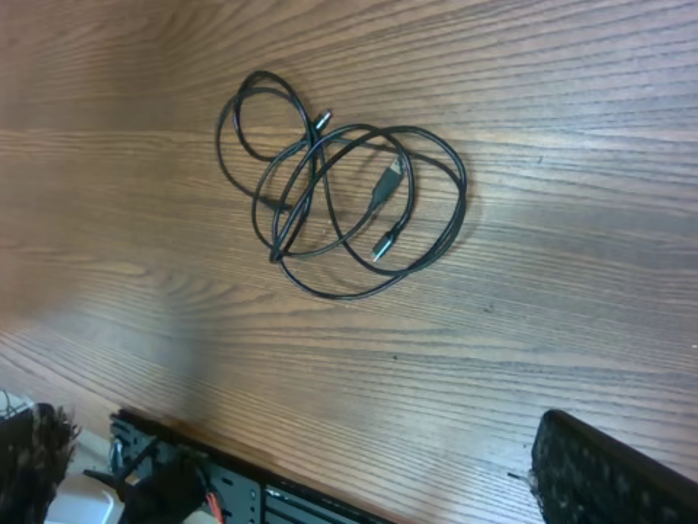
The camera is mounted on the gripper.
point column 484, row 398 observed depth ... 40 centimetres
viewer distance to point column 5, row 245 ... 68 centimetres
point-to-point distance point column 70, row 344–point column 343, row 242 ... 47 centimetres
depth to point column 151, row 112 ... 51 centimetres
